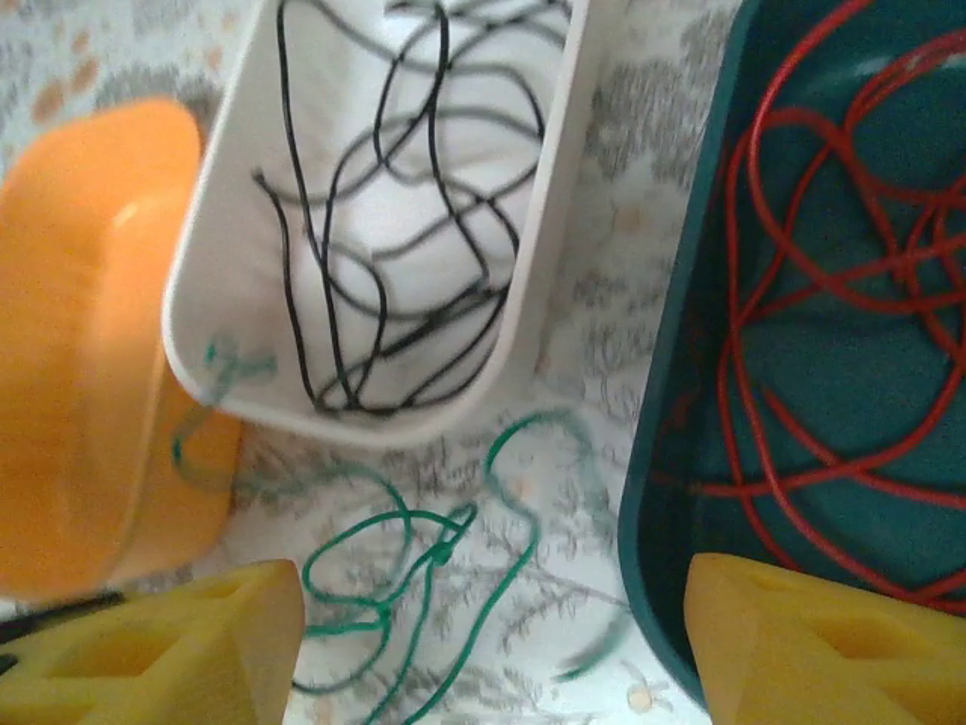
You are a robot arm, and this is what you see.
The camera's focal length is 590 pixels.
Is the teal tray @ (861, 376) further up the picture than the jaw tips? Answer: Yes.
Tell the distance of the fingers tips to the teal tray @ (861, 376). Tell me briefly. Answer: The gap from the gripper tips to the teal tray @ (861, 376) is around 0.172 m.
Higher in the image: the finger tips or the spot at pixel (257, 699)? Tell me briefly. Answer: In the image, the finger tips appear higher than the spot at pixel (257, 699).
